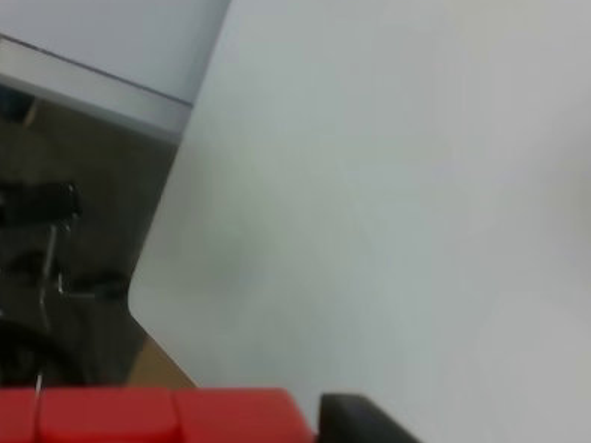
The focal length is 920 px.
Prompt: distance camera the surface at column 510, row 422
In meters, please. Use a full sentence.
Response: The depth of the surface at column 510, row 422 is 0.453 m.

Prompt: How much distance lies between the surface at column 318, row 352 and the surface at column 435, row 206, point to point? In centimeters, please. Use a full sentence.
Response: The 3D distance between the surface at column 318, row 352 and the surface at column 435, row 206 comes to 12.6 cm.

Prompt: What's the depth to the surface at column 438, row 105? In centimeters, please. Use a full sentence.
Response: Seen from the camera, the surface at column 438, row 105 lies at a depth of 56.0 cm.

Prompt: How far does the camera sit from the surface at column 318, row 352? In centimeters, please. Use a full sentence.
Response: From the viewpoint of this photo, the surface at column 318, row 352 is 59.1 cm away.

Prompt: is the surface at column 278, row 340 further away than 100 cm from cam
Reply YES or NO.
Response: NO

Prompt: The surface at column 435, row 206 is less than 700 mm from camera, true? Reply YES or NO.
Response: YES

